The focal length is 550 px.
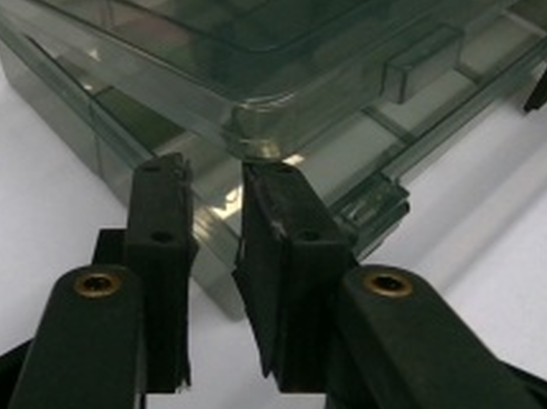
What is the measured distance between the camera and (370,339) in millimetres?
69

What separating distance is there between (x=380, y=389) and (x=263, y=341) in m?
0.029

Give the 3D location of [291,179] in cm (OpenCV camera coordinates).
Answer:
(0.3, -0.4, 9.7)

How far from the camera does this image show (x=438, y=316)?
7.2 centimetres

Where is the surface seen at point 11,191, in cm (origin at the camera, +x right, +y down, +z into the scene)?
(-8.4, -0.4, 16.7)

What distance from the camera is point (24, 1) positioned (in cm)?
14.5

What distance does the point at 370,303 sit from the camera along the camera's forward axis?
0.073 metres

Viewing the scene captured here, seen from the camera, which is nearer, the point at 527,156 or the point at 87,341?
the point at 87,341

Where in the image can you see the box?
(298,13)

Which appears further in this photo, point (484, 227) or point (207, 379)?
point (484, 227)

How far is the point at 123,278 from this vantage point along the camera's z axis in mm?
72

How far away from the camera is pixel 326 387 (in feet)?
0.288

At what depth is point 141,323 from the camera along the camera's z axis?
65mm

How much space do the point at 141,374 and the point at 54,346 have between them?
1.0cm

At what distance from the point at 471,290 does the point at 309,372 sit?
104 mm

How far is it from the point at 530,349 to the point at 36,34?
167 millimetres

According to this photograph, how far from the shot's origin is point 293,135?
100mm

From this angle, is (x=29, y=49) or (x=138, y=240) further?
(x=29, y=49)
